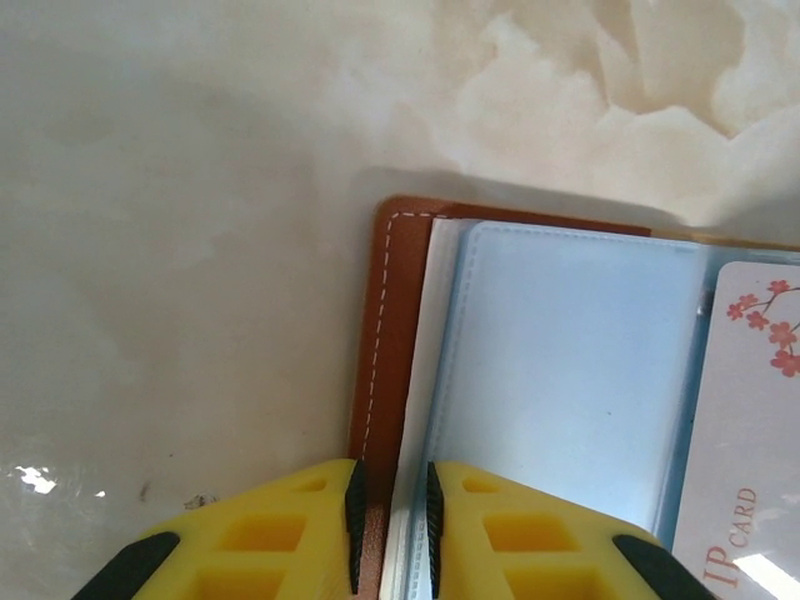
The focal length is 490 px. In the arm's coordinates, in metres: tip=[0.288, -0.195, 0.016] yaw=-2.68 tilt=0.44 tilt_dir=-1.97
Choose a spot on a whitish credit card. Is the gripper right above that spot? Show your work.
Whitish credit card: pixel (750, 414)
Where the gripper would land: (394, 480)
Offset right in the image: about 0.072 m
Offset up in the image: about 0.010 m
Image right, in the arm's axes = (cos(yaw), sin(yaw)) = (cos(-2.68), sin(-2.68)) = (-0.895, -0.445)
Image up, in the arm's axes = (-sin(yaw), cos(yaw)) = (0.445, -0.895)
Move = offset right * image right + offset up * image up = 0.072 * (-0.895, -0.445) + 0.010 * (0.445, -0.895) = (-0.060, -0.041) m
Goal = tip + move = (0.288, -0.195) + (-0.060, -0.041) = (0.228, -0.236) m
Length of the move = sqrt((-0.060)^2 + (-0.041)^2) = 0.073 m
Lined up (within 0.02 m)? 0.073 >= 0.02, so no
